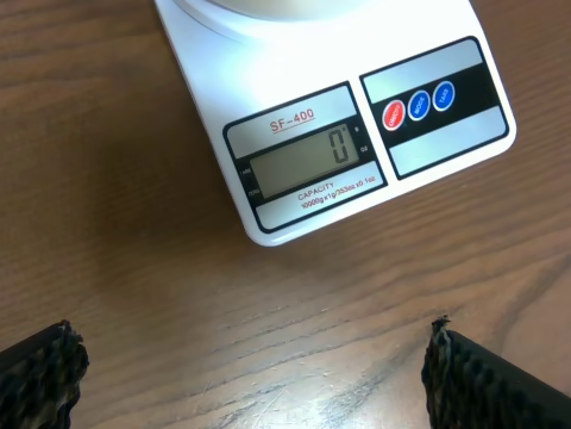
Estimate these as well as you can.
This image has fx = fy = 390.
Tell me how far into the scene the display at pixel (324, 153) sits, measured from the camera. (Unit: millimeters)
Estimated at 188 mm.
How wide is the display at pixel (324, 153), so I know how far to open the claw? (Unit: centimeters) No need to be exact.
Probably around 2 cm.
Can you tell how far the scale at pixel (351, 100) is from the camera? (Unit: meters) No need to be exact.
It's 0.19 m away.
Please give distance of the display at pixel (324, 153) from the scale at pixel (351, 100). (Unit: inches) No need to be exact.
approx 1 in
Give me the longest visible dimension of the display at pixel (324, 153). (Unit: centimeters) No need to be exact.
Looks like 5 cm.
